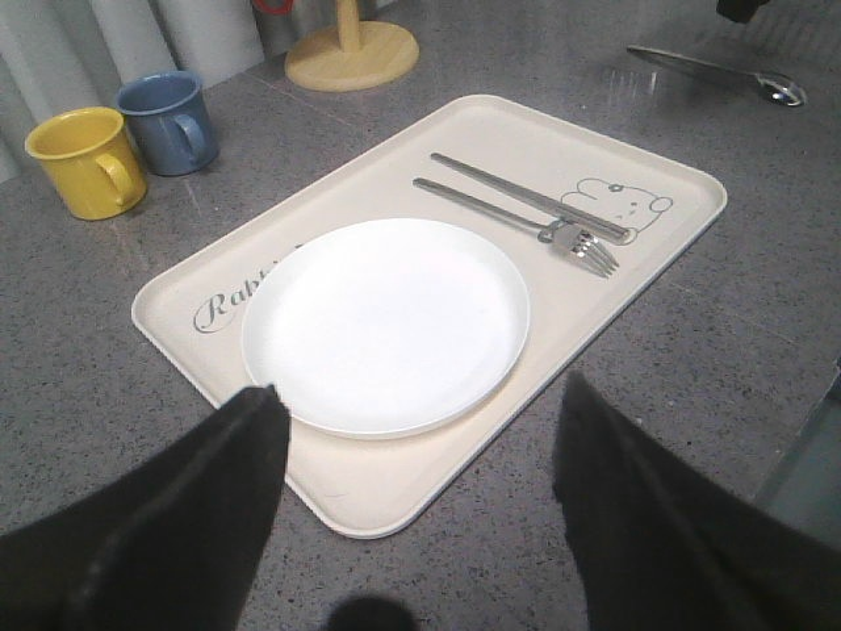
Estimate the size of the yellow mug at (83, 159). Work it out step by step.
Physical size ≈ 9.2 cm
Edges: (66, 111), (104, 217)
Size in pixels = √((104 - 66)² + (217 - 111)²) = 113 px
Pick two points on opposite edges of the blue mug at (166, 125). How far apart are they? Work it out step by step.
Physical size ≈ 9.1 cm
Edges: (153, 75), (179, 174)
Size in pixels = √((179 - 153)² + (174 - 75)²) = 102 px
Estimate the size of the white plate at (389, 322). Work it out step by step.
Physical size ≈ 18.3 cm
Edges: (243, 328), (527, 328)
Size in pixels = 527 - 243 = 284 px
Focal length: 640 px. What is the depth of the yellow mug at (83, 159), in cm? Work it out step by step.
Depth = focal length × physical size / size in pixels = 640 × 9.2 / 113 = 52.1 cm
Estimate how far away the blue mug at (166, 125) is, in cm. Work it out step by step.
Depth = focal length × physical size / size in pixels = 640 × 9.1 / 102 = 57.1 cm
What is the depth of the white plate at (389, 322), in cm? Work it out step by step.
Depth = focal length × physical size / size in pixels = 640 × 18.3 / 284 = 41.2 cm
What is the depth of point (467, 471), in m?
0.35
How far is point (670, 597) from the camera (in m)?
0.08
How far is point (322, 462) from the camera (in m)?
0.36
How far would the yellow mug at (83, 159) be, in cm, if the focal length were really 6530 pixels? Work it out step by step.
Depth = focal length × physical size / size in pixels = 6530 × 9.2 / 113 = 531.6 cm
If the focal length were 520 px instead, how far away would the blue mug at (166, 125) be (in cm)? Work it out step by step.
Depth = focal length × physical size / size in pixels = 520 × 9.1 / 102 = 46.4 cm
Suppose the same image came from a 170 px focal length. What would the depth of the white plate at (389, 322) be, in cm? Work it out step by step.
Depth = focal length × physical size / size in pixels = 170 × 18.3 / 284 = 11.0 cm
